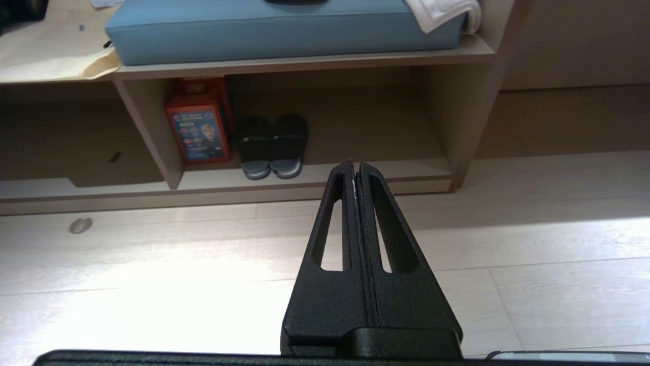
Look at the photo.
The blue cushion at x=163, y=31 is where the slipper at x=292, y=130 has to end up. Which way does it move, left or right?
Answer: Left
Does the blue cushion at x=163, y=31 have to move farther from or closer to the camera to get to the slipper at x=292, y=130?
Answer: Farther
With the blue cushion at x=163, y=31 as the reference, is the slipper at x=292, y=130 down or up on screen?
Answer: Down
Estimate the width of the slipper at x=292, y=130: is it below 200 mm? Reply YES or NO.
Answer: YES
